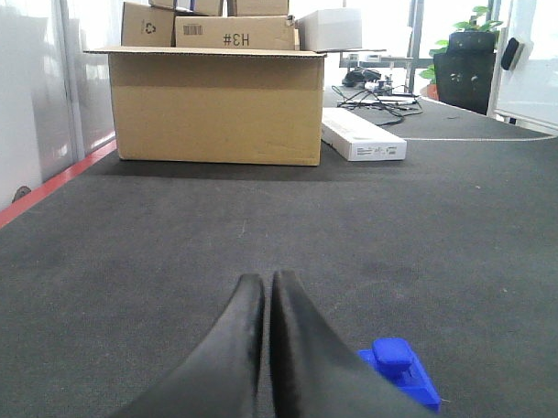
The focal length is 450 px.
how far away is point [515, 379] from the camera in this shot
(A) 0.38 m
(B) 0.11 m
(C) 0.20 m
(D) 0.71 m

A

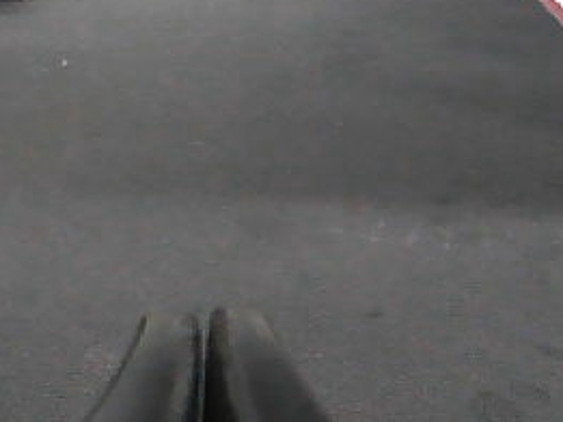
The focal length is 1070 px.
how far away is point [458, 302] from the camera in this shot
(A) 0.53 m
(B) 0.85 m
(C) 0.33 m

A

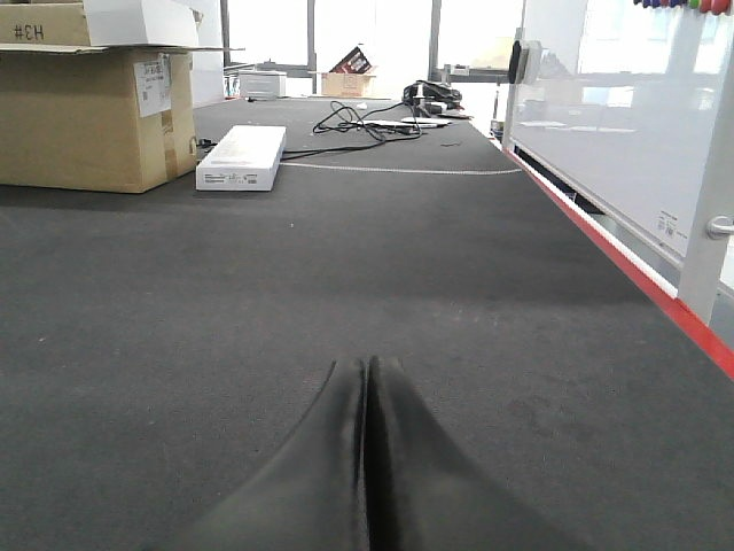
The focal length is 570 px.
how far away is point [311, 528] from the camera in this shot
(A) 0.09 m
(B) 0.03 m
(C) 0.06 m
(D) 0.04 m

C

